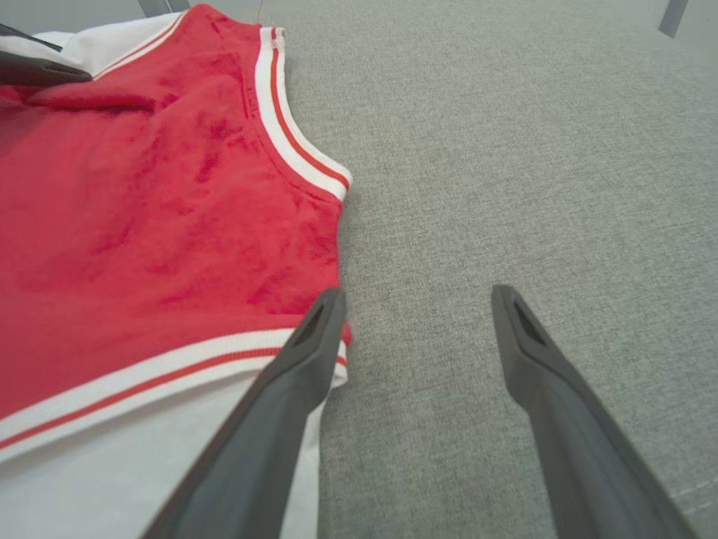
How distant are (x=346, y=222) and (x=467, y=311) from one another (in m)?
0.07

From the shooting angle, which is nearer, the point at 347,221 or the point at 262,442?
the point at 262,442

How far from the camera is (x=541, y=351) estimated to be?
74 mm

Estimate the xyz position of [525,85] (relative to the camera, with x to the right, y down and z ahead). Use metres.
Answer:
(0.100, -0.111, 0.211)

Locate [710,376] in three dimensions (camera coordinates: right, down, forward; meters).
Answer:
(0.124, 0.038, 0.114)

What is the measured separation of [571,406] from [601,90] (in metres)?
0.22

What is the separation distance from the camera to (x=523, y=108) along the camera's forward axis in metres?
0.20

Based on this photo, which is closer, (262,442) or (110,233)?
(262,442)

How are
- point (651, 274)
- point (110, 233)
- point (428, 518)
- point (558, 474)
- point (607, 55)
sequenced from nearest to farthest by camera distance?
point (558, 474) → point (428, 518) → point (651, 274) → point (110, 233) → point (607, 55)

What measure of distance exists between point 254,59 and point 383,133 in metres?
0.10

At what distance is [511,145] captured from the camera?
180mm

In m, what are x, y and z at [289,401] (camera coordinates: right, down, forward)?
(-0.014, 0.026, 0.075)

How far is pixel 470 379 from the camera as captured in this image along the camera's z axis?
0.12 m

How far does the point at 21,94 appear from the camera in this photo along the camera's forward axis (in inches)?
9.52

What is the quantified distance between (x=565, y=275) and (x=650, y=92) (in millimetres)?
158

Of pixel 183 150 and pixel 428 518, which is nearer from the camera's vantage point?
pixel 428 518

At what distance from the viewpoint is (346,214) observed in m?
0.17

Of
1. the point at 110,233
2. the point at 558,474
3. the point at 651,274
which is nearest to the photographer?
the point at 558,474

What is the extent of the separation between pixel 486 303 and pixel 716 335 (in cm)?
8.7

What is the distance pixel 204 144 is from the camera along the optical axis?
0.19 metres

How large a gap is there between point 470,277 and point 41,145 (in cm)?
24.4

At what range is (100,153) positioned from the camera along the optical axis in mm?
197

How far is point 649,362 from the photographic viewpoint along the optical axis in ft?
0.39
